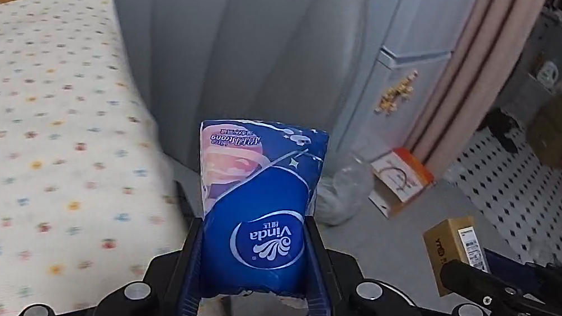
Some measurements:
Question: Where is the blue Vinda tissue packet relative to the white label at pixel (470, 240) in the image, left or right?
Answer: left

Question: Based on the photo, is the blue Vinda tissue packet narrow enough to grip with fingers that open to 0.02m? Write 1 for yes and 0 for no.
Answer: 0

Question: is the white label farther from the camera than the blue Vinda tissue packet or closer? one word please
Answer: farther

